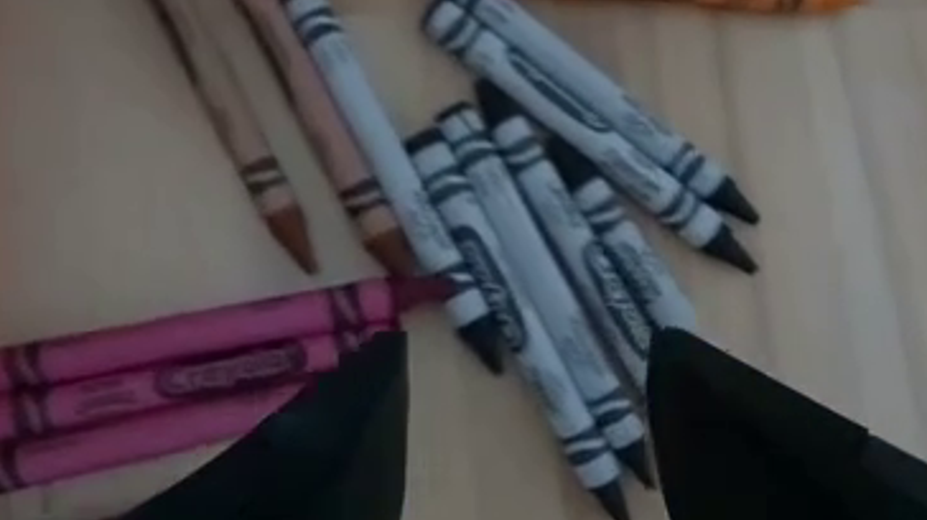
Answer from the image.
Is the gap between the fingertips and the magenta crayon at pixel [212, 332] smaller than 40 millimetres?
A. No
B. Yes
A. No
